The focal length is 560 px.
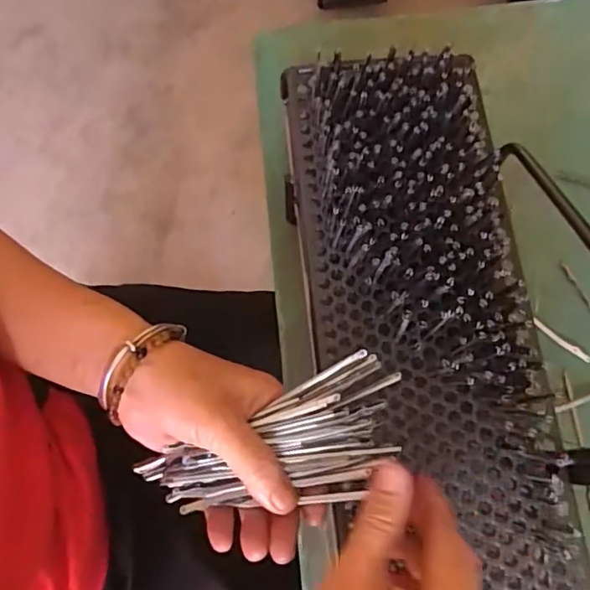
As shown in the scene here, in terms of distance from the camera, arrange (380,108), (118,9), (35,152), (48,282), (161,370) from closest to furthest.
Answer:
1. (161,370)
2. (48,282)
3. (380,108)
4. (35,152)
5. (118,9)

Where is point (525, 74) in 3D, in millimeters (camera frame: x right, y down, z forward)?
(214, -205, 516)

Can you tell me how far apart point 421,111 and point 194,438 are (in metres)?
0.252

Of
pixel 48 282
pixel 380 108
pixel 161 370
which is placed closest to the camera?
pixel 161 370

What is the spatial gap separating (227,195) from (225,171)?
5.3 cm

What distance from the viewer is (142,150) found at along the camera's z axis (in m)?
1.220

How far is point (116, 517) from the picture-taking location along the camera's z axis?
436 mm

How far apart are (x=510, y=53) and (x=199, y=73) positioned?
2.692 feet

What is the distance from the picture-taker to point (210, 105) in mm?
1181

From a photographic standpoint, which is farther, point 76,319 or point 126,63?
point 126,63

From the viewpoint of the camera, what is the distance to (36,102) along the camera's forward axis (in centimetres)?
138.6

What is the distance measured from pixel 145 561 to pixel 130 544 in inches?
0.70

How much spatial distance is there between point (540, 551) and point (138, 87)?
1208mm

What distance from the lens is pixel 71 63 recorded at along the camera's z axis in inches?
53.59

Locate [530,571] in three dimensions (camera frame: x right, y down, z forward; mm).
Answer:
(134, 157, 316)

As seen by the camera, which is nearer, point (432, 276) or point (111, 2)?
point (432, 276)

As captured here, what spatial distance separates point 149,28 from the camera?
1244 millimetres

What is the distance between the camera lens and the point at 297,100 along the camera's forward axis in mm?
424

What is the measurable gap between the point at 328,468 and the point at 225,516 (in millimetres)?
61

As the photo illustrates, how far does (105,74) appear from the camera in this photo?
1.284 meters

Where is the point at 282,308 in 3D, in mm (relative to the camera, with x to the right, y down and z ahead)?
(-11, 11, 451)

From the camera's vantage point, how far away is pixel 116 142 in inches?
49.23

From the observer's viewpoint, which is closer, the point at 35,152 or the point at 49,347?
the point at 49,347
